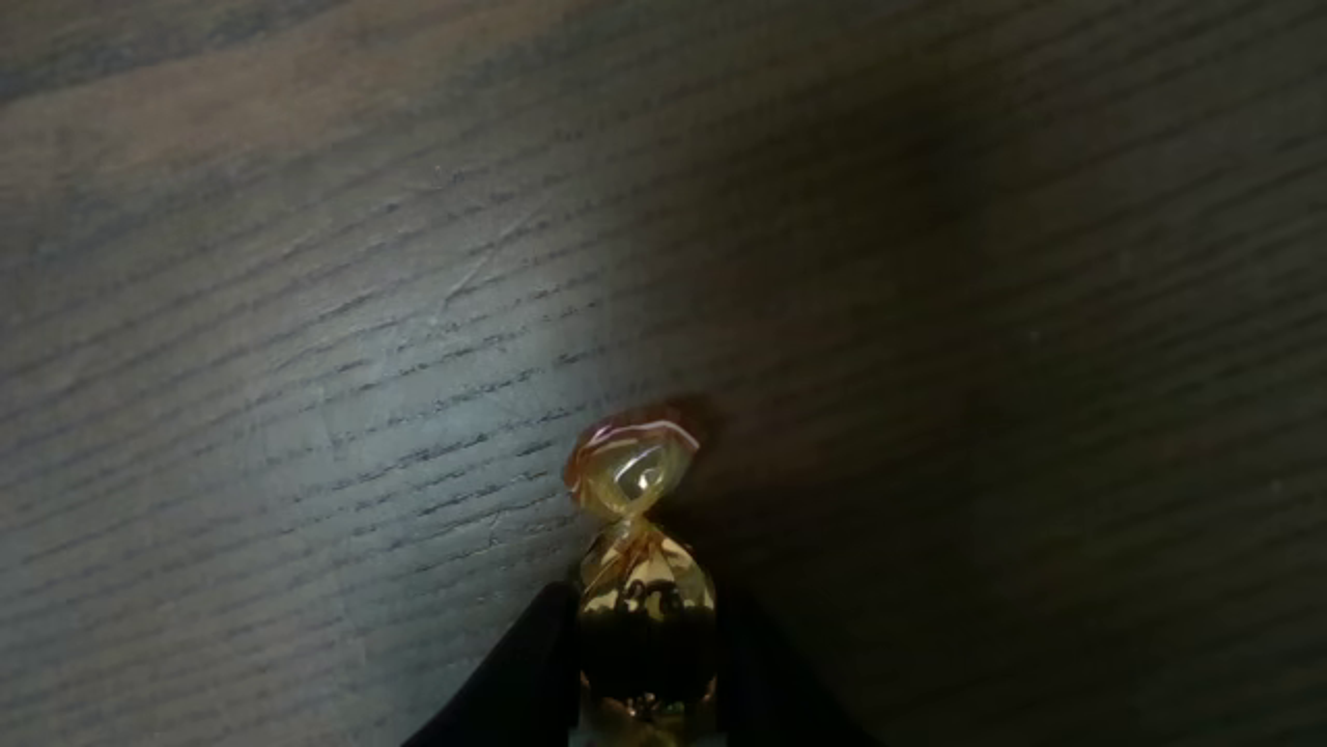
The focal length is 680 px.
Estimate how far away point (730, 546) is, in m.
0.10
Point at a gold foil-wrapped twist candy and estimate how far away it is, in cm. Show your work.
Pixel: (647, 598)
Edge pixels: (583, 583), (705, 573)
Apparent span = √((705 − 583)² + (583 − 573)²) = 122 px
Actual span ≈ 1.6 cm
Depth = focal length × actual span ÷ apparent span = 680 × 1.6 ÷ 122 = 8.9 cm
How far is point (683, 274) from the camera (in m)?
0.10
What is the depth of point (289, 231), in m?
0.10
